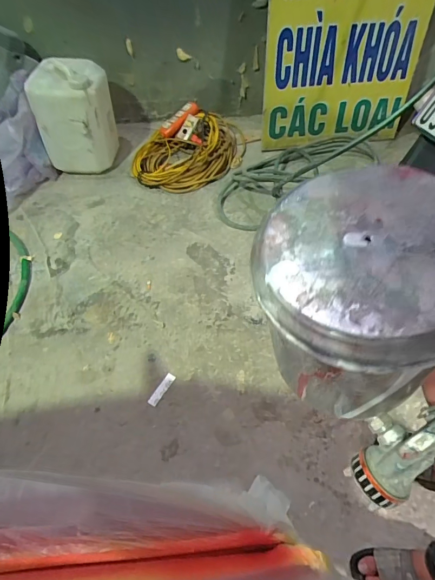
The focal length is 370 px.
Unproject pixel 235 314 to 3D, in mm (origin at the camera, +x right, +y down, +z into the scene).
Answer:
(57, 77, 1147)

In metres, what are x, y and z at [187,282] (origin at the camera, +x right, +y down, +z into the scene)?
(-0.100, -0.026, 1.214)

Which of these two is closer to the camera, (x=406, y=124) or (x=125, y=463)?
(x=125, y=463)

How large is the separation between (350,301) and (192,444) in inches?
36.58

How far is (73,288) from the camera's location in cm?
121.7

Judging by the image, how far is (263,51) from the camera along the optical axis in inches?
55.16

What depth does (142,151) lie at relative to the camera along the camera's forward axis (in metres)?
1.553

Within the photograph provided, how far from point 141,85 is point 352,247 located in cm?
166.2

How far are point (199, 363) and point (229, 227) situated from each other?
524 mm

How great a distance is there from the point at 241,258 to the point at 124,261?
0.403 meters

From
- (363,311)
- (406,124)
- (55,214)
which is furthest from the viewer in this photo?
(406,124)

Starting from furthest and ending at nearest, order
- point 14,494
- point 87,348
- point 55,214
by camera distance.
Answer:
point 55,214 > point 87,348 > point 14,494

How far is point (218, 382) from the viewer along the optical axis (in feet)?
3.413

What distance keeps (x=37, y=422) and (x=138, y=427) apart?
11.26 inches

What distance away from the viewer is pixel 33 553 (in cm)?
18.6

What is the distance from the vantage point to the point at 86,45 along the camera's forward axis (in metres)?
1.379

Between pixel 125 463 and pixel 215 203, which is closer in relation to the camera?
pixel 125 463

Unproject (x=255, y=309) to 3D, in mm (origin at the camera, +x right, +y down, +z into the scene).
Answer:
(121, 61, 1159)

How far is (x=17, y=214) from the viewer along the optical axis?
4.670 feet

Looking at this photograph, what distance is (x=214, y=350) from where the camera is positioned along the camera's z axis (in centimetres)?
109.1

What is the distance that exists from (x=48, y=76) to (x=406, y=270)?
1462mm

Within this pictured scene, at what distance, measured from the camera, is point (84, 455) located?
3.150ft

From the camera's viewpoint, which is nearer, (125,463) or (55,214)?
(125,463)
